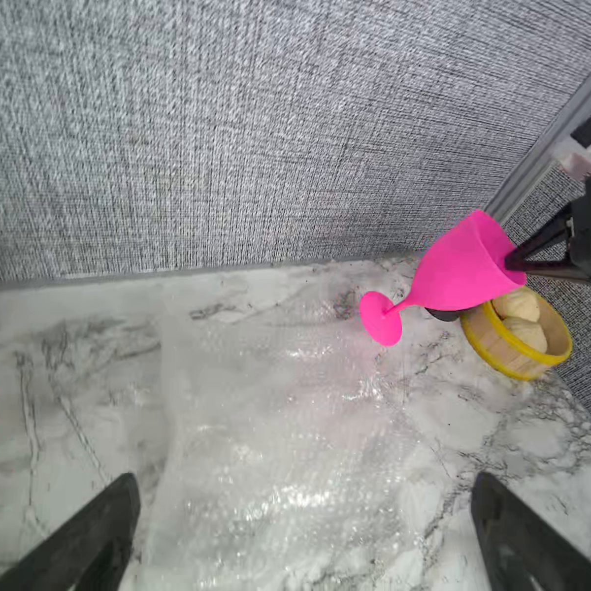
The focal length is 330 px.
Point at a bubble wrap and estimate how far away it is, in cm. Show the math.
Location: (294, 442)
Endpoints: (169, 454), (409, 454)
Size in the image = 409 - 169 = 240 px
True size: about 27.6 cm
Depth = focal length * true size / size in the image = 330 * 27.6 / 240 = 38.0 cm
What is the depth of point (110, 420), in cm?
33.6
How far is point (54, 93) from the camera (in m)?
0.312
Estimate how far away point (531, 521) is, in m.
0.074
